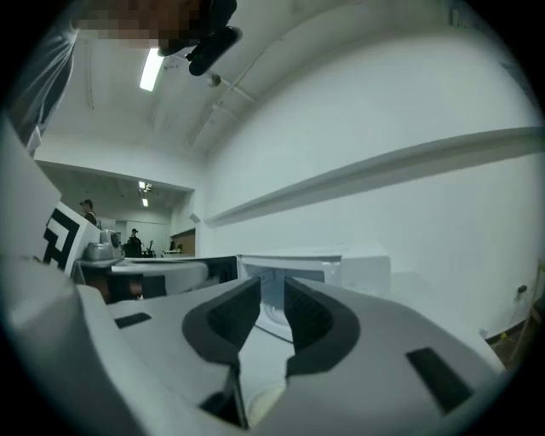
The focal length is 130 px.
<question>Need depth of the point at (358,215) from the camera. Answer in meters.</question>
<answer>0.725 meters.</answer>
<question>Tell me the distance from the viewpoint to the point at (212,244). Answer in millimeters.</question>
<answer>2051 millimeters.</answer>
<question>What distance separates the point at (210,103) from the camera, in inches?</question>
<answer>55.9 inches.</answer>
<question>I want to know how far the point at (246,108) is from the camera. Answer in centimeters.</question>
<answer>153.4 centimeters.</answer>
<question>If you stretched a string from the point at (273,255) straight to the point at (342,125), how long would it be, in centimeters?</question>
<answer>93.9 centimeters.</answer>
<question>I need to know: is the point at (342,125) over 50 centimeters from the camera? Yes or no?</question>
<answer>Yes.</answer>
